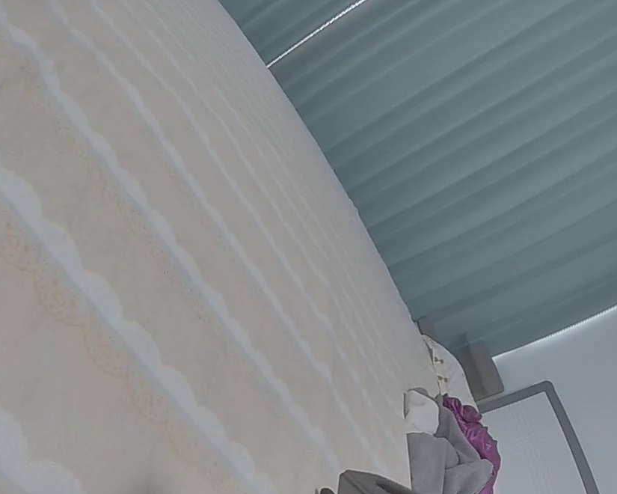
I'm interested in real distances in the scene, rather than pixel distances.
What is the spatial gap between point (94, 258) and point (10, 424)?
0.087m

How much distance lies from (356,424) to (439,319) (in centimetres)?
165.0

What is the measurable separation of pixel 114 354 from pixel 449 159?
1665mm

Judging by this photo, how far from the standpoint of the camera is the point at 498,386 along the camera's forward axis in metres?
1.756

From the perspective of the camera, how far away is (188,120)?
1.110 ft

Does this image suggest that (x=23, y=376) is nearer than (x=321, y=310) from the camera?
Yes

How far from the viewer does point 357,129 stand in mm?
1592

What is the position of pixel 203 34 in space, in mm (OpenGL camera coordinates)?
(-158, 376, -630)

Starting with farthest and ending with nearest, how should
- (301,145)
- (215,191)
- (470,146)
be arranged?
(470,146)
(301,145)
(215,191)

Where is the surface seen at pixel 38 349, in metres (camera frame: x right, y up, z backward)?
(-0.091, -0.035, -0.109)

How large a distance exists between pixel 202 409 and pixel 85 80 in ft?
0.709

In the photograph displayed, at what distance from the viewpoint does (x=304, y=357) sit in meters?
0.334

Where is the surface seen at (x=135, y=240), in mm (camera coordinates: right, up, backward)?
(-89, 5, -190)

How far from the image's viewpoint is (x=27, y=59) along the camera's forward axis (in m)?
0.169

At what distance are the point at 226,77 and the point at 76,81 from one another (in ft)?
1.321

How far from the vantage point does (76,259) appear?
0.478ft

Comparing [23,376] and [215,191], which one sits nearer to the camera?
[23,376]

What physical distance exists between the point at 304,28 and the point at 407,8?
1.288ft

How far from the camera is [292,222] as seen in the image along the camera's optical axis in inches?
19.53

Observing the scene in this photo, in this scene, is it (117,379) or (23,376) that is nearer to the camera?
(23,376)

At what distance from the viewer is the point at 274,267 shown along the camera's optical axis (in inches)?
14.37

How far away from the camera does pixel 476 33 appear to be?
4.689 ft

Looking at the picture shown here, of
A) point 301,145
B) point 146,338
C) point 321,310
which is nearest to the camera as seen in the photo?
point 146,338
